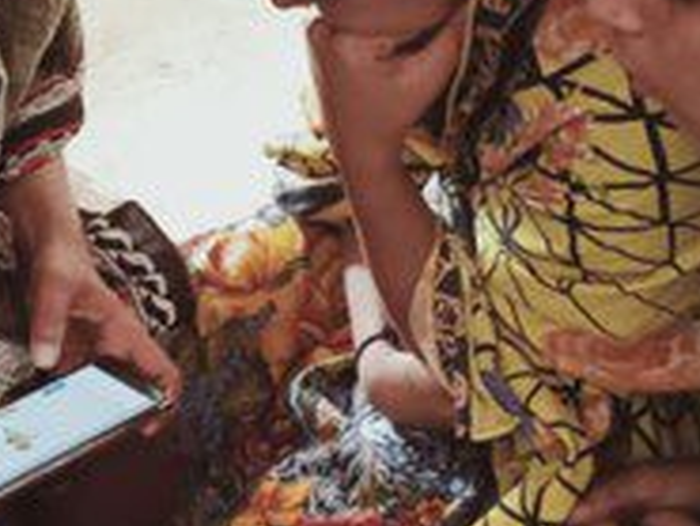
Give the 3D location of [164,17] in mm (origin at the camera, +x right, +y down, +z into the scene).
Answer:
(-240, -318, 2220)

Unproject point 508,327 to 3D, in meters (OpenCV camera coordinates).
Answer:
(0.10, 0.04, 1.11)

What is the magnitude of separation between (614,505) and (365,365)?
0.21m

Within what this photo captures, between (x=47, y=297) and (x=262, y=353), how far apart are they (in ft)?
0.59

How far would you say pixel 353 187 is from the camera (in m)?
1.20

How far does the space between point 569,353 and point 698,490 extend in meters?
0.13

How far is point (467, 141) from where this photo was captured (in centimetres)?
115

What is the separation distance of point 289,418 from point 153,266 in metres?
0.16

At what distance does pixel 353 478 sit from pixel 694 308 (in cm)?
29

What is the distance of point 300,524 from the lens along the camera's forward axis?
46.6 inches

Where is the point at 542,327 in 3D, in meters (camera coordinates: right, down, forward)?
(0.12, 0.04, 1.08)

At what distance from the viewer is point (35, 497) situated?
122 cm

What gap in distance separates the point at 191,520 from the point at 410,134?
0.32 meters

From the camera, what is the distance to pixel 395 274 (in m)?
1.22

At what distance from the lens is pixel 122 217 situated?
1389 millimetres

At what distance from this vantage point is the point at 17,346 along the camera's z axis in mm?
1224

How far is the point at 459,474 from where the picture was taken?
120 centimetres

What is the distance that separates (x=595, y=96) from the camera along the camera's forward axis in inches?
38.8
